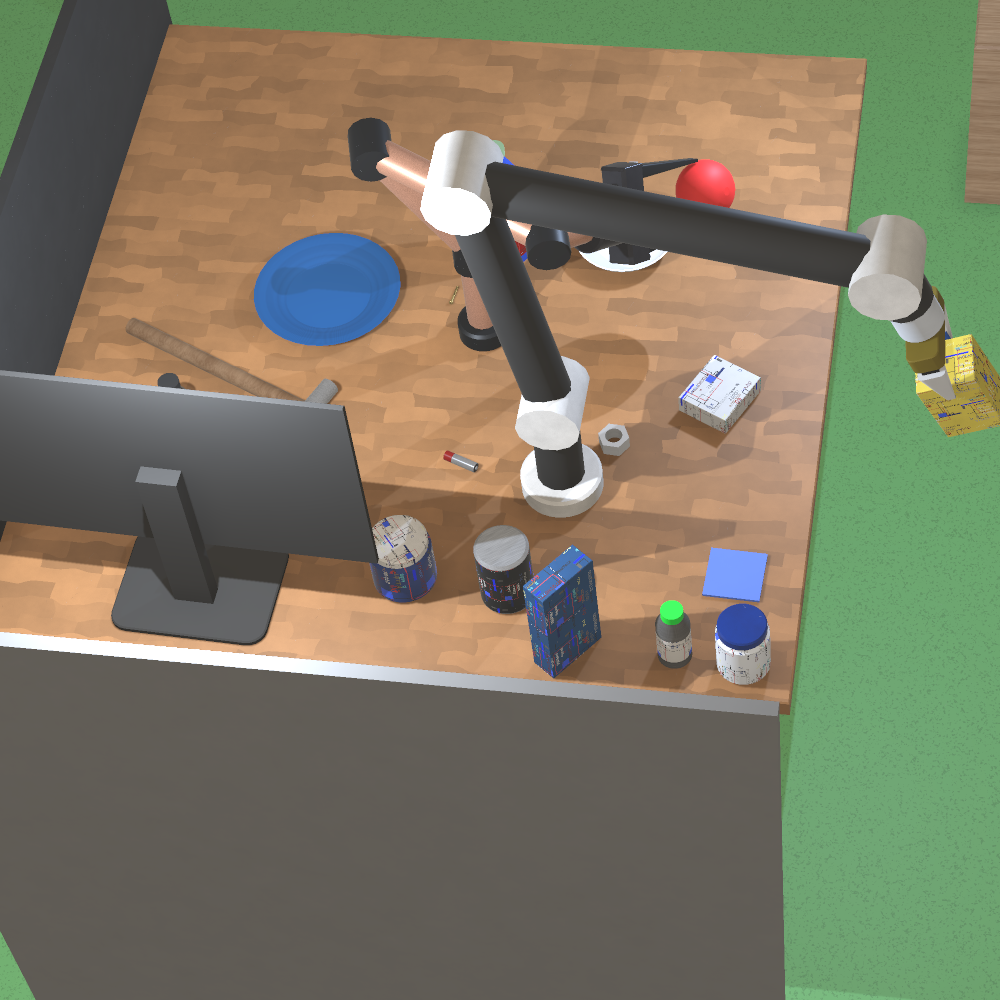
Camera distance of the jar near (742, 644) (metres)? 3.51 m
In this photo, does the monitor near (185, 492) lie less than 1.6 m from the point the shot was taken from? nope
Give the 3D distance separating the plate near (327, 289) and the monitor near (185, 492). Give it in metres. 0.60 m
